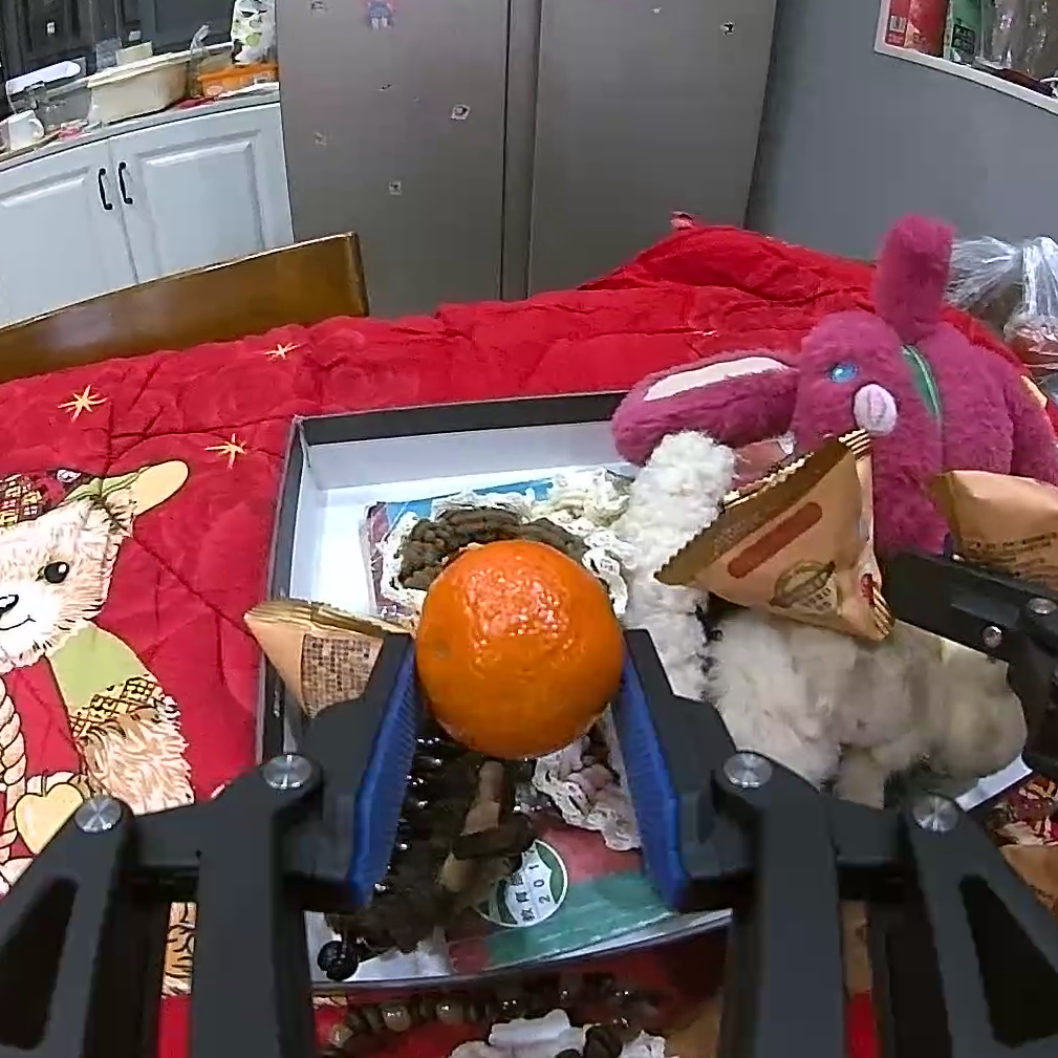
Q1. Compared with the bright red quilted cover seen at (1,620), is the orange seen at (520,639) farther from the camera or closer to it?
A1. closer

Q2. To get to the orange seen at (520,639) in this view, which way must the bright red quilted cover seen at (1,620) slide, left or right?
A2. right

Q3. Is the width of the orange seen at (520,639) smaller than 20mm? (Y/N)
A3. N

